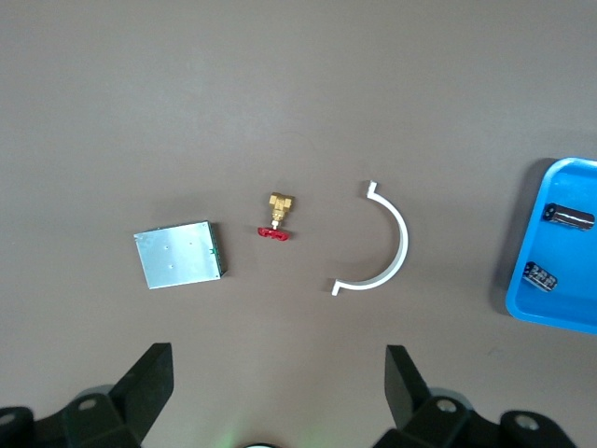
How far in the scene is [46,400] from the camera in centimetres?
72.1

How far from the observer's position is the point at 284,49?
555 mm

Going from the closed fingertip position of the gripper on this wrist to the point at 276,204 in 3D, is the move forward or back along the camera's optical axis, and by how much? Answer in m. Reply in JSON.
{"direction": "forward", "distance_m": 0.417}

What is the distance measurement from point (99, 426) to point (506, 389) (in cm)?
72.7

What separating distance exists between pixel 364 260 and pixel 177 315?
1.158 ft

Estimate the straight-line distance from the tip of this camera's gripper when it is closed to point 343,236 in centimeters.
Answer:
45.3

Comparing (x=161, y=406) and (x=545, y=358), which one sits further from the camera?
(x=545, y=358)

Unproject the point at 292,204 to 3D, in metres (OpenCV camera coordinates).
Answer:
(-0.015, -0.039, 0.603)

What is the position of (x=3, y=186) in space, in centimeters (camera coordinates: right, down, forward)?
(-52.9, -7.4, 63.6)

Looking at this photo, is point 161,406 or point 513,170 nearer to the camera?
point 161,406

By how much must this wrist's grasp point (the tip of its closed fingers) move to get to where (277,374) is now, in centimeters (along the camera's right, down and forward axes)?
(-3.4, 21.0, 50.5)

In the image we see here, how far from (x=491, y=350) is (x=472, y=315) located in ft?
0.248

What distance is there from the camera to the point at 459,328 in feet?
2.044

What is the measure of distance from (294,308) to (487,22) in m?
0.540

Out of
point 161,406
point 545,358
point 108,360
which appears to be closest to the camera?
point 161,406

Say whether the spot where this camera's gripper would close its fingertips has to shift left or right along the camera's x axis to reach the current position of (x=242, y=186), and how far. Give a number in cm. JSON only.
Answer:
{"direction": "left", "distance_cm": 8.7}

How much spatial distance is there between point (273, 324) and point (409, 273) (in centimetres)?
25.5

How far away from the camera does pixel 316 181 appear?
0.593 metres

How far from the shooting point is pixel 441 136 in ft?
1.846

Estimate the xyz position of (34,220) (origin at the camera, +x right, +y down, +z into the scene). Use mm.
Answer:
(-480, -13, 645)

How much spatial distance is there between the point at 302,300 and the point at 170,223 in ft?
0.874

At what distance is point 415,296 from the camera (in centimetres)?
61.8

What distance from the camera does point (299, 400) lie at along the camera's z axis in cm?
67.7

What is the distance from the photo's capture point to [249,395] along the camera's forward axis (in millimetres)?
683

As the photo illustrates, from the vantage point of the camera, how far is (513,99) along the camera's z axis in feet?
1.782

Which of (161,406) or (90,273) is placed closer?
(161,406)

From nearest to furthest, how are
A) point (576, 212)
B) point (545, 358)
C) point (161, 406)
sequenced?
point (161, 406)
point (576, 212)
point (545, 358)
